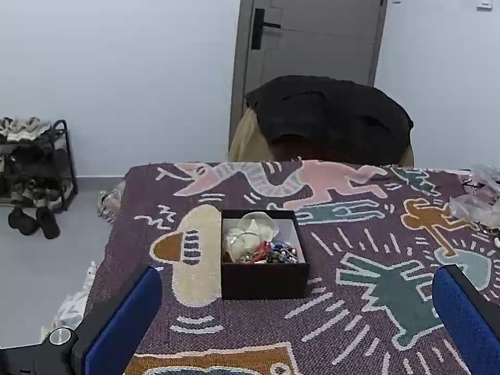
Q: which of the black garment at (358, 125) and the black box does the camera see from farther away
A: The black garment.
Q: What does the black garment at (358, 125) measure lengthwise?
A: 482 mm.
